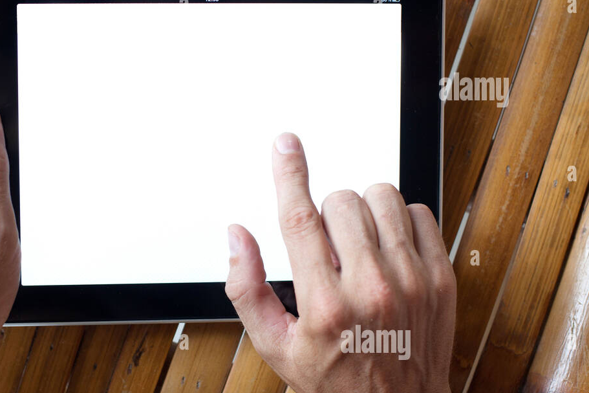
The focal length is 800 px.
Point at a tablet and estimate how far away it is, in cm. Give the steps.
Location: (194, 113)
Opposite edges: (13, 170), (443, 29)
Size in the image = sqrt((443 - 13)**2 + (170 - 29)**2) = 453 px
True size ~ 23.4 cm
Depth = focal length * true size / size in the image = 800 * 23.4 / 453 = 41.3 cm
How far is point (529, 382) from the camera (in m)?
0.442
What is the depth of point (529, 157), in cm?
44.4
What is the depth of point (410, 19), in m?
0.418
